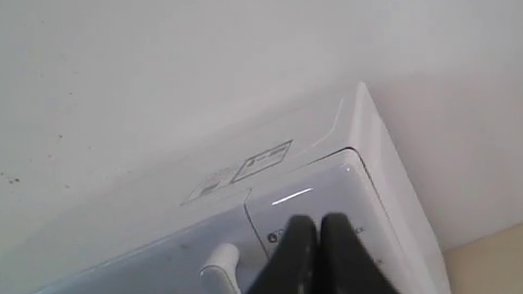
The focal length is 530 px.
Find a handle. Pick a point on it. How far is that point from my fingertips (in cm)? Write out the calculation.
Where the fingertips would meet: at (317, 251), depth ≈ 12.0 cm
Handle: at (219, 279), depth ≈ 33.7 cm
Forward = object depth - fingertip depth = 33.7 - 12.0 = 21.7 cm
Right of the fingertips ≈ -6.3 cm
Down from the fingertips ≈ 7.5 cm
Total distance = √(forward² + right² + down²) = √(21.7² + (-6.3)² + 7.5²) = 23.8 cm
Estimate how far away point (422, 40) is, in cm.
65.7
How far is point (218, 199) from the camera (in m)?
0.40
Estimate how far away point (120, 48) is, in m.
0.70
